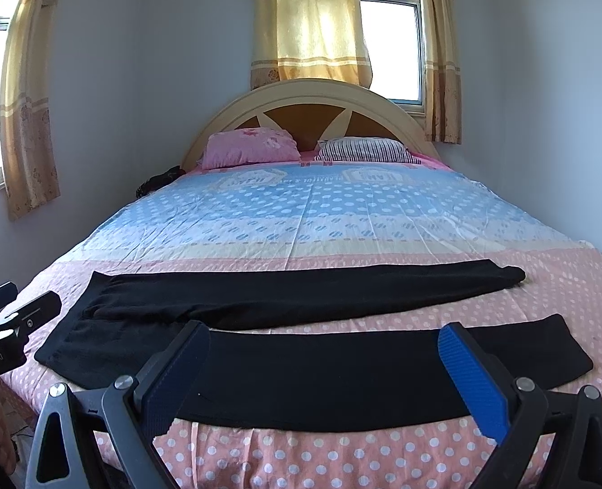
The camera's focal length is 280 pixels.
* **point (241, 44) vs point (299, 210) nearer:** point (299, 210)
* **depth reading for point (171, 56):** 5 ft
* **measured depth of point (464, 156):** 6 ft
* **point (171, 56)–point (483, 169) distance:** 9 ft
* **point (483, 169)-point (447, 278) closer to camera:** point (447, 278)
